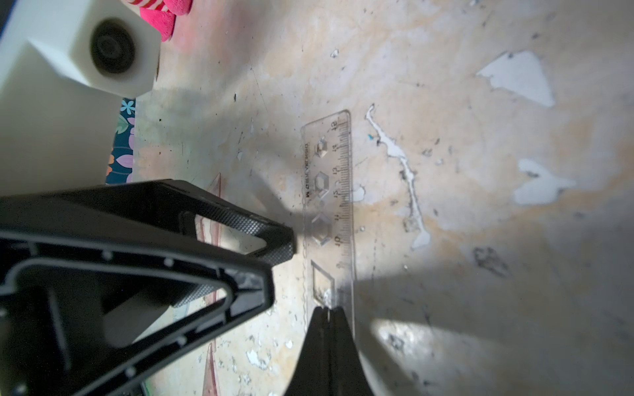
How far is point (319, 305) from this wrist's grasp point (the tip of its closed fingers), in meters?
0.01

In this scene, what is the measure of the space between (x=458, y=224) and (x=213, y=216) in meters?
0.10

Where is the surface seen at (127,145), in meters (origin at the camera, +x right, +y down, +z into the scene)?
(-0.502, -0.112, 0.558)

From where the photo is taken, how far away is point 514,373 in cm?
6.1

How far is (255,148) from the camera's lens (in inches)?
5.96

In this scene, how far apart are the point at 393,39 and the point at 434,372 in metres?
0.12

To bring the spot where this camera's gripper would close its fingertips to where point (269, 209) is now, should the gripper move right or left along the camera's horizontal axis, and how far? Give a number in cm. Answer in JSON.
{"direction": "left", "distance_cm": 3.6}

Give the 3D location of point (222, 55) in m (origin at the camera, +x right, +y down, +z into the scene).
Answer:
(-0.090, -0.111, 0.191)

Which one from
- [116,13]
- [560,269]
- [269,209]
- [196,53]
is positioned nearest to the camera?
[560,269]

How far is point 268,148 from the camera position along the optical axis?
141 mm

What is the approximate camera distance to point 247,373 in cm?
14.7

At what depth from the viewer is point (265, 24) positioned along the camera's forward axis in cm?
14.8

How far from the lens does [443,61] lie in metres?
0.08

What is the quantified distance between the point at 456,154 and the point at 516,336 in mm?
51

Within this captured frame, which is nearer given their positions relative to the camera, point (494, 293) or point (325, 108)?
point (494, 293)

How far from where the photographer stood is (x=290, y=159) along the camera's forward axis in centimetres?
12.7

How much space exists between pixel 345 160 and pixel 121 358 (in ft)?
0.33

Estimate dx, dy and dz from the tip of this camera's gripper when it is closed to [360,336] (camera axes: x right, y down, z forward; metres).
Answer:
(0.014, 0.006, -0.002)

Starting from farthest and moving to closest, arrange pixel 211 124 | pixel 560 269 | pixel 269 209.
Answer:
pixel 211 124
pixel 269 209
pixel 560 269

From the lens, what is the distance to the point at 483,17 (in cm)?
6.9

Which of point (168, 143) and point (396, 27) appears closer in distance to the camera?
point (396, 27)

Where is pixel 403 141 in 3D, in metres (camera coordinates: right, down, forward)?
(0.029, -0.018, 0.084)

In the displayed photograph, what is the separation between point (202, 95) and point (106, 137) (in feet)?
0.44

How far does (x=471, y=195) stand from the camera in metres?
0.07

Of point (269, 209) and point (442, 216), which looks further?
point (269, 209)

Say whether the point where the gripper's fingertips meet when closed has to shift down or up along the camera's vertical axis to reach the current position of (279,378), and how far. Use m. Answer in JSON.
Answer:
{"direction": "down", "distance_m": 0.048}

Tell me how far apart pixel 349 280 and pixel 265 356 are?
0.08 meters
